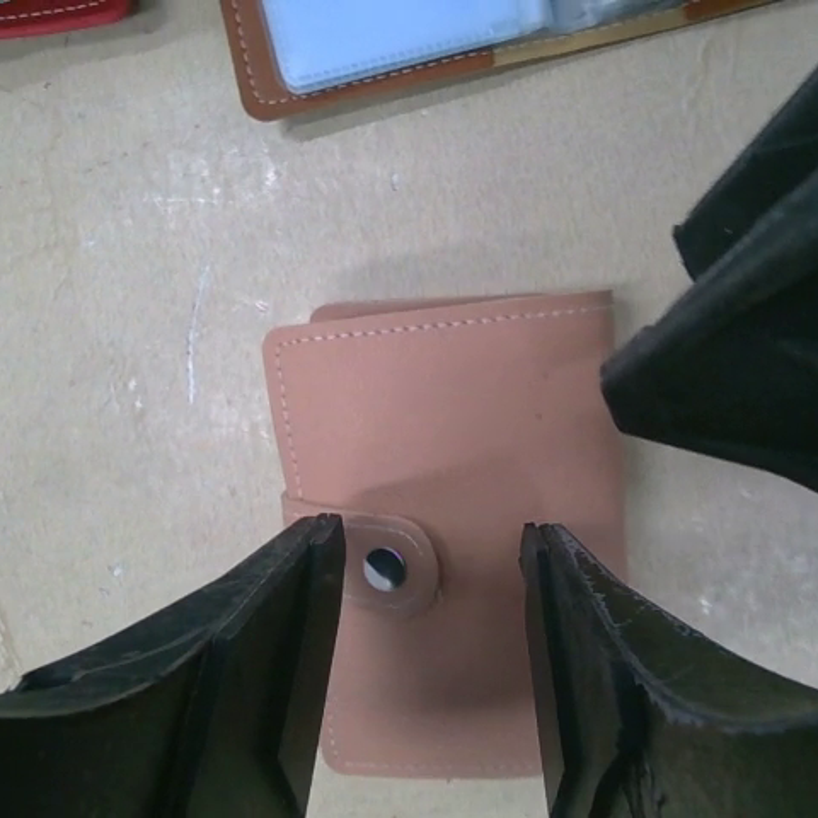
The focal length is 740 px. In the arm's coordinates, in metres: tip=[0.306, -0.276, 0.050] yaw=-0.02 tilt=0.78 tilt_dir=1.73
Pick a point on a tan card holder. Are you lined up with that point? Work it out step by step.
Tan card holder: pixel (447, 438)
Where the gripper would land if it went straight down: (439, 527)
Error right in the picture ≈ 0.002 m
Error up in the picture ≈ 0.019 m
Picture right, in the arm's axes = (cos(yaw), sin(yaw)) = (cos(-0.02), sin(-0.02)) = (1.000, -0.020)
Picture up, in the arm's axes = (-sin(yaw), cos(yaw)) = (0.020, 1.000)
Move = error right × picture right + error up × picture up = 0.002 × (1.000, -0.020) + 0.019 × (0.020, 1.000) = (0.002, 0.019) m
Target = tip + move = (0.306, -0.276) + (0.002, 0.019) = (0.308, -0.257) m
Distance to move = √(0.002² + 0.019²) = 0.019 m
Lined up (within 0.02 m)? 0.019 < 0.02, so yes
